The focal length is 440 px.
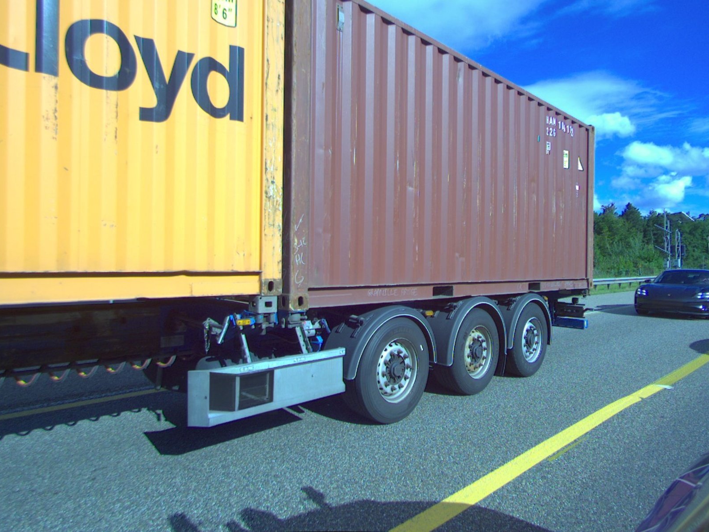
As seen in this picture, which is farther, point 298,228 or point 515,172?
point 515,172

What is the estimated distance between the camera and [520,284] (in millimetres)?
5771

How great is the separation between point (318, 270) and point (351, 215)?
0.56 meters

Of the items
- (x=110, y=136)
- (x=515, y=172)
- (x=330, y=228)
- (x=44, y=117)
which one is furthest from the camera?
(x=515, y=172)

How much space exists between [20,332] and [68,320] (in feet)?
0.97

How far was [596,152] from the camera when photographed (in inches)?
287

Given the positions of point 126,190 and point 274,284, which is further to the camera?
point 274,284

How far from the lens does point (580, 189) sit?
6931 mm

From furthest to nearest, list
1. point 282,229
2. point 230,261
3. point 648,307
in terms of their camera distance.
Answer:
1. point 648,307
2. point 282,229
3. point 230,261

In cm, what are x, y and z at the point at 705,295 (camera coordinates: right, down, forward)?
(972, 79, 1262)

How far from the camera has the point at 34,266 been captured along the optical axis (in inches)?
87.8

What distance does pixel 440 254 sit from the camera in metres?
4.60

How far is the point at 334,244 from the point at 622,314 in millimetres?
12571

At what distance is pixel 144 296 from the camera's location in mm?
2607

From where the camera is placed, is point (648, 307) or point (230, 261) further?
point (648, 307)

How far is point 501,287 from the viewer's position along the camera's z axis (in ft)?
17.9

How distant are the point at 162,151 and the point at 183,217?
0.40m

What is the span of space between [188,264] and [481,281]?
11.3ft

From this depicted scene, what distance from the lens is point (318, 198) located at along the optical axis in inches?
139

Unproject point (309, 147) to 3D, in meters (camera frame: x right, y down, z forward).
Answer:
(-0.35, -0.88, 3.37)

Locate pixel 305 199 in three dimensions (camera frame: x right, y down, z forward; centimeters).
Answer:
(-38, -50, 337)

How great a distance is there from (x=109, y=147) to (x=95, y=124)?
137mm

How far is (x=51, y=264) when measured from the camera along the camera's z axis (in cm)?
227
